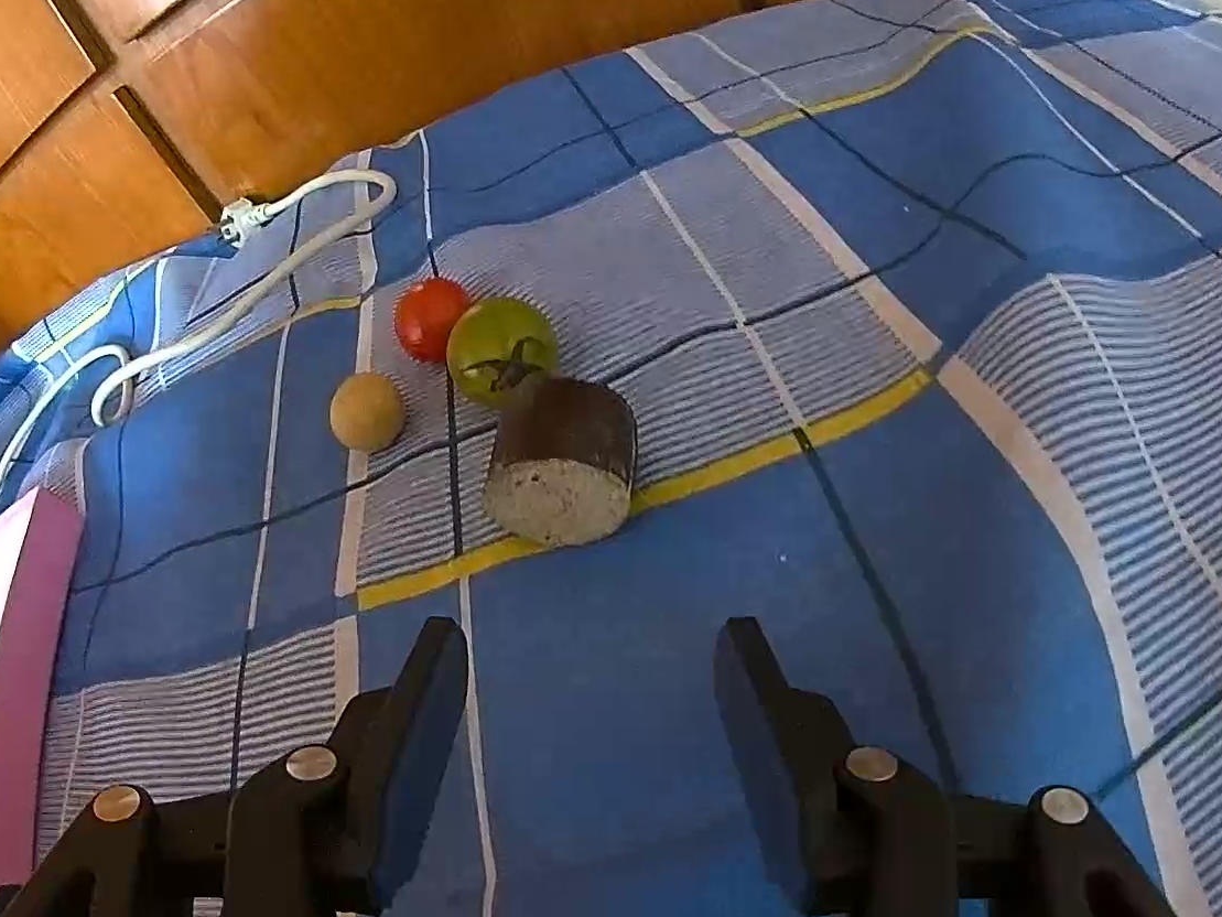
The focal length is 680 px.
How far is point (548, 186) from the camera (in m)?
0.280
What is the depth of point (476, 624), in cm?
16.2
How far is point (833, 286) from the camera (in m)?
0.189
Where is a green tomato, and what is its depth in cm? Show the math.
Location: (500, 347)
Edges: (452, 377), (546, 315)
Apparent size = sqrt((546 - 452)**2 + (377 - 315)**2) = 113 px
True size ~ 3.3 cm
Distance = focal length * true size / apparent size = 680 * 3.3 / 113 = 19.9 cm
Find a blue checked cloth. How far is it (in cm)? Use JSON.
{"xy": [1156, 389], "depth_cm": 12.5}
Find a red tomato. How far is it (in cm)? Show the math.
Location: (431, 317)
Edges: (409, 356), (444, 277)
Apparent size = sqrt((444 - 409)**2 + (356 - 277)**2) = 86 px
True size ~ 3.0 cm
Distance = focal length * true size / apparent size = 680 * 3.0 / 86 = 23.7 cm
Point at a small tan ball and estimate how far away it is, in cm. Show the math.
Location: (365, 411)
Edges: (349, 449), (386, 375)
Apparent size = sqrt((386 - 349)**2 + (449 - 375)**2) = 83 px
True size ~ 2.7 cm
Distance = focal length * true size / apparent size = 680 * 2.7 / 83 = 22.1 cm
